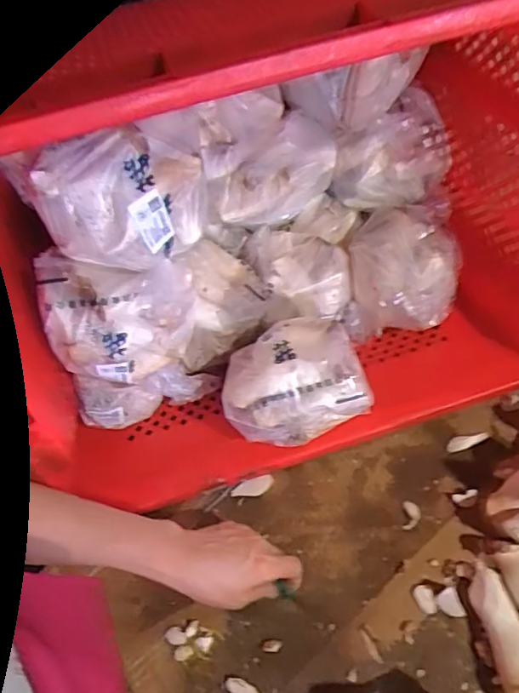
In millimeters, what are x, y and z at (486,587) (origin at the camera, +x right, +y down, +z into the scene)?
(212, 224, 519)

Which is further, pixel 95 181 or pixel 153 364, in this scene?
pixel 153 364

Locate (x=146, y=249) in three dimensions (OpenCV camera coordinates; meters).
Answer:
(-0.098, -0.084, 0.482)

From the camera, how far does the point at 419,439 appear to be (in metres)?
0.639

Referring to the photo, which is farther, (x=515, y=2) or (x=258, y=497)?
(x=258, y=497)

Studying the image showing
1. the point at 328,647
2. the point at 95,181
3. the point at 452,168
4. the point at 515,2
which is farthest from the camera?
the point at 452,168

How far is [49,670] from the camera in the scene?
0.951 feet

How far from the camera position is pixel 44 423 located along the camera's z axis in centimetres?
51.0

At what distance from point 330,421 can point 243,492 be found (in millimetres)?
124

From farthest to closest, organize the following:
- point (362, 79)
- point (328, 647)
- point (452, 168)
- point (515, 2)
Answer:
point (452, 168)
point (362, 79)
point (328, 647)
point (515, 2)

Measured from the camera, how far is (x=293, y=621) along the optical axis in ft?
1.770

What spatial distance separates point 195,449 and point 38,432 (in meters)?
0.187

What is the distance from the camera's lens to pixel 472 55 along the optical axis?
0.612 metres

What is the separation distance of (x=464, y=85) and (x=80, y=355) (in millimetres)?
526

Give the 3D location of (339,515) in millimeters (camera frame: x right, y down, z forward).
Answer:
(85, 181, 596)

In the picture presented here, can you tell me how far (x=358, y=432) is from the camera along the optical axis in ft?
2.030

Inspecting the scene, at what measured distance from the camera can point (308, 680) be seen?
511 millimetres

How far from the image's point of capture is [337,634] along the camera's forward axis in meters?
0.530

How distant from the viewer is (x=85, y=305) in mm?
497

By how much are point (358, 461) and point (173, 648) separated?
0.269 m

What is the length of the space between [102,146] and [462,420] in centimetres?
47.9

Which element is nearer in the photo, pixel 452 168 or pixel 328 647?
pixel 328 647

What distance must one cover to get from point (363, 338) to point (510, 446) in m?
0.210
